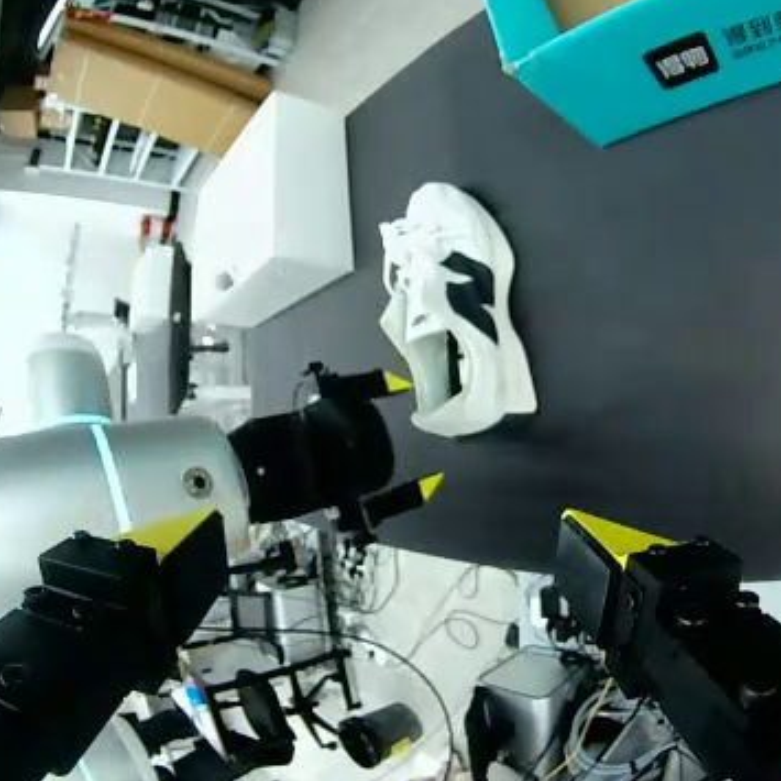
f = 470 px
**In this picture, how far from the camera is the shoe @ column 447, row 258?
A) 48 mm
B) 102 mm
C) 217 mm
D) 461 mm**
D) 461 mm

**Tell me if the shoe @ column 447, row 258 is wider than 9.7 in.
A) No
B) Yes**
A) No

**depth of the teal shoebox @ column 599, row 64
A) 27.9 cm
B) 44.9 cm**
A) 27.9 cm

